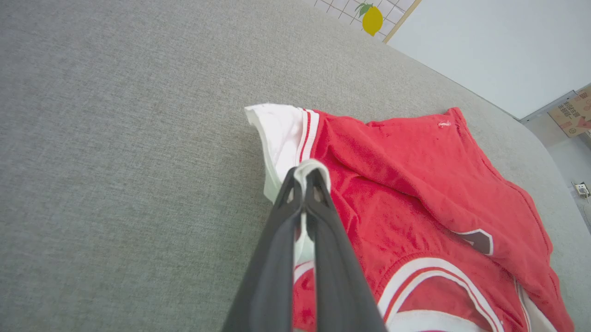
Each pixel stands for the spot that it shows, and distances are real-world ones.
A straight line from point (140, 204) to point (521, 141) would be 24.8 inches long.
A straight line from point (266, 47) to point (308, 75) would be 2.1 inches long.
A straight line from point (114, 49) to point (425, 102) would be 14.3 inches long.
From the viewpoint of this photo, point (425, 102) is 12.7 inches away.
The estimated depth of point (308, 75) from the camera is 9.5 inches.
Between point (521, 141) and point (140, 204), the greater distance from the camera belongs to point (521, 141).
